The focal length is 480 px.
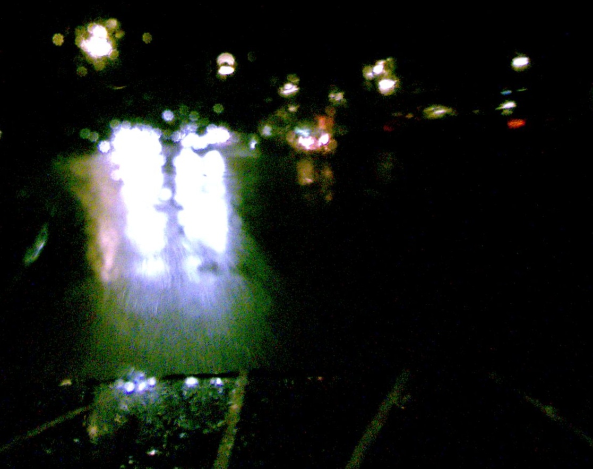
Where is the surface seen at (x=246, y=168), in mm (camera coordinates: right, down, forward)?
(-1849, -2375, 17636)

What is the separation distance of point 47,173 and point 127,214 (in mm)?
12011

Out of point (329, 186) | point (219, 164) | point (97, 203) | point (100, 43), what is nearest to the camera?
point (97, 203)

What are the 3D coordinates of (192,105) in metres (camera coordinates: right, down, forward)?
(-14.18, -17.24, 63.44)

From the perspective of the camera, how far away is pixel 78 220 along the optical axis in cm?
928

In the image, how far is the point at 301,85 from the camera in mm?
40166

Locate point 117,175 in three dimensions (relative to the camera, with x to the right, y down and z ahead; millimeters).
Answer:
(-6721, -2099, 17542)

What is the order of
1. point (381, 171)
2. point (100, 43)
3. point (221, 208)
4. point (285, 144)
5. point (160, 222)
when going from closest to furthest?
point (160, 222)
point (221, 208)
point (381, 171)
point (285, 144)
point (100, 43)

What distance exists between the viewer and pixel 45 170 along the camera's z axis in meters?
21.0

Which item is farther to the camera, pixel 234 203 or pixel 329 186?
pixel 329 186

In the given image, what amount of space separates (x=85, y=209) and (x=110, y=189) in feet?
10.7

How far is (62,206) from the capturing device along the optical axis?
10845 millimetres

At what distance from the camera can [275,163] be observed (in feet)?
60.1

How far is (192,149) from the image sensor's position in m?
31.1

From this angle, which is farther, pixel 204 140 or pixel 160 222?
pixel 204 140

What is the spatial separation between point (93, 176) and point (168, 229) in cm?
1090

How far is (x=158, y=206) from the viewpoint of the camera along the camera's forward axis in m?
10.4

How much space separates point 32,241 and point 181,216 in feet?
9.47

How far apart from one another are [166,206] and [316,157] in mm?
11203

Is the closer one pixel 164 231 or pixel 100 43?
pixel 164 231

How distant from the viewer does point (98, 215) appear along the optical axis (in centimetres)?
953

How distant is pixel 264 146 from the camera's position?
71.7ft

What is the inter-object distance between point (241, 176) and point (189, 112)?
53.7 meters
